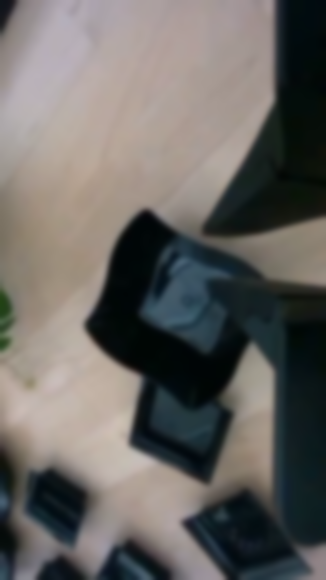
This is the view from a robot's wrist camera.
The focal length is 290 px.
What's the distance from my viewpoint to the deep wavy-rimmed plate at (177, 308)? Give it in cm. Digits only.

18.9

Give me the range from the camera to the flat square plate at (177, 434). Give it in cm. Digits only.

21.2

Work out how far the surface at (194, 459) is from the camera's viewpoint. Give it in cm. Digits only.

20.4

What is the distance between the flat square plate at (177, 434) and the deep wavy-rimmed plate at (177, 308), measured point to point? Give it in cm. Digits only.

9.6

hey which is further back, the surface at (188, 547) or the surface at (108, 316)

surface at (188, 547)

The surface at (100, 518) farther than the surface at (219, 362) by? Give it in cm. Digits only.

10.3

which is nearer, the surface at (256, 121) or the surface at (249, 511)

surface at (256, 121)

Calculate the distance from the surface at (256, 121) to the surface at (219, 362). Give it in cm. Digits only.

13.6

